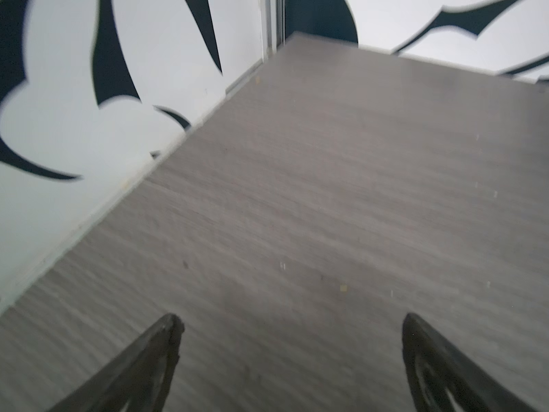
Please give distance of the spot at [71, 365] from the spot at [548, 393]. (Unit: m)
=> approx. 0.249 m
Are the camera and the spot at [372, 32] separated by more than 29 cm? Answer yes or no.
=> yes
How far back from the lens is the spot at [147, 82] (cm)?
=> approx. 26.0 cm
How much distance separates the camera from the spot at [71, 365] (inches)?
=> approx. 5.2 in
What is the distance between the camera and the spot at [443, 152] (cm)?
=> approx. 21.5 cm
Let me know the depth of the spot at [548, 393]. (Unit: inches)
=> approx. 4.4 in
